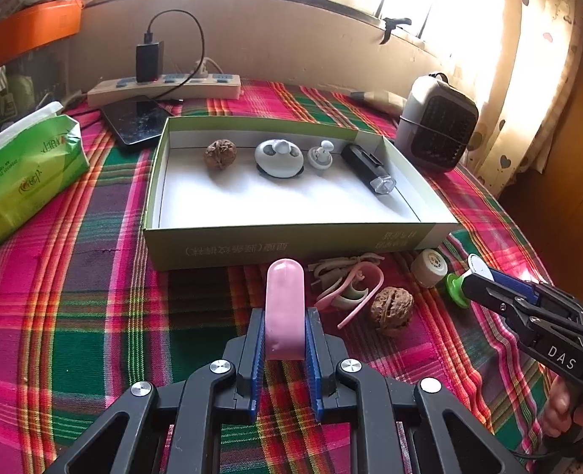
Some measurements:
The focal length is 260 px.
Operator: Which is closer to the camera if you compare the pink oblong case at pixel 285,300 and the power strip at pixel 165,86? Use a full sentence.
Robot: Comparing how far the pink oblong case at pixel 285,300 and the power strip at pixel 165,86 are from the camera, the nearer is the pink oblong case.
Operator: Which is the more distant of the walnut at pixel 220,153 and the green-sided box at pixel 284,245? Use a full sentence.
Robot: Of the walnut at pixel 220,153 and the green-sided box at pixel 284,245, the camera is farther from the walnut.
Operator: The white round gadget at pixel 278,157 is how far from the camera? Use a full sentence.
Robot: The white round gadget at pixel 278,157 appears at a camera distance of 224 mm.
Operator: Measure how far the black light at pixel 368,168 and the power strip at pixel 165,86 are from each other. Use a full sentence.
Robot: The 3D distance between the black light at pixel 368,168 and the power strip at pixel 165,86 comes to 313 mm.
Operator: Depth of the phone at pixel 136,122 from the viewer? Use a full sentence.
Robot: Relative to the camera, the phone at pixel 136,122 sits at a depth of 242 mm.
Operator: From where this photo was taken, how far away is the black light at pixel 368,168? Use a full sentence.
Robot: The distance between the camera and the black light at pixel 368,168 comes out to 250 mm.
